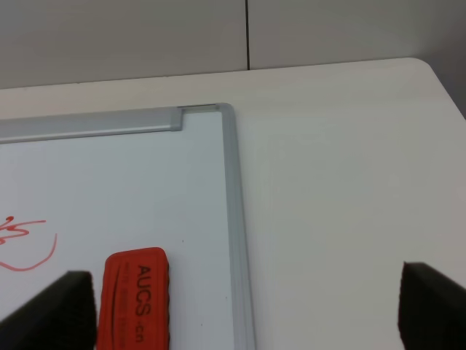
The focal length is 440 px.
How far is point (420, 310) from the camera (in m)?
0.105
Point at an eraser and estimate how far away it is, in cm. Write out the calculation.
Location: (136, 299)
Edges: (101, 298), (169, 298)
Size in the image = 169 - 101 = 68 px
Physical size ~ 5.8 cm
Depth = focal length * physical size / size in the image = 440 * 5.8 / 68 = 37.5 cm
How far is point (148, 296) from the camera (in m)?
0.387
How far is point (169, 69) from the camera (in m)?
0.639
